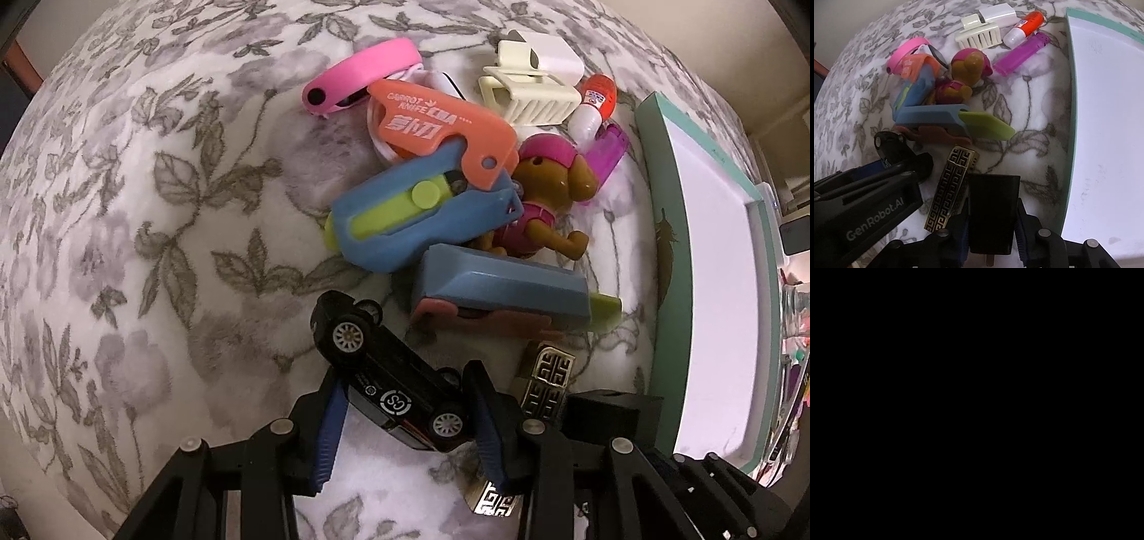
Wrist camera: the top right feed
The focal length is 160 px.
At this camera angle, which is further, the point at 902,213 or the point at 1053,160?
the point at 1053,160

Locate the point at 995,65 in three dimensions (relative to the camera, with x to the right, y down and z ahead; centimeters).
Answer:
(1.6, -7.2, 15.7)

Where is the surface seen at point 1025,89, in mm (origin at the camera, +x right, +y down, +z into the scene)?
(43, -44, 149)

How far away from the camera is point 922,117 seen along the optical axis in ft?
0.40

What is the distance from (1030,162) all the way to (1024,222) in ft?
0.19

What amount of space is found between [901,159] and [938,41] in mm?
188

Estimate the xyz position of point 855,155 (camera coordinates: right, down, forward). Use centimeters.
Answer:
(-19.3, 2.3, 19.5)

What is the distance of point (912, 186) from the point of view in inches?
2.90

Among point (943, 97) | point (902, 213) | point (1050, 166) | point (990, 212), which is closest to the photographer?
point (902, 213)

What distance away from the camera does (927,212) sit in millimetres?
136

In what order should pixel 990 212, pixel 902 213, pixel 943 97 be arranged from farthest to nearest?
pixel 943 97, pixel 990 212, pixel 902 213

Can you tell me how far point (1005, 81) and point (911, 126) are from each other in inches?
3.90

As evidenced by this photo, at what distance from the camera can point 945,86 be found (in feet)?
0.47

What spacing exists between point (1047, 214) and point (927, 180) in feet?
0.37

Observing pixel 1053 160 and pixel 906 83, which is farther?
pixel 906 83

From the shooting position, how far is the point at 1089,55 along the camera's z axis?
0.460 ft

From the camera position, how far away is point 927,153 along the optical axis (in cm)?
14.8

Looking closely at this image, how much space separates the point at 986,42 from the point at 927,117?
118 mm

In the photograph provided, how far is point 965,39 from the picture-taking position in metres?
0.16

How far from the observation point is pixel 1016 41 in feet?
0.53

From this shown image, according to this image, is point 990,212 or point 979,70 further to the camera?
point 979,70

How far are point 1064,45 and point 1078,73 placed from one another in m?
0.05

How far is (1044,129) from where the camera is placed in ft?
0.43
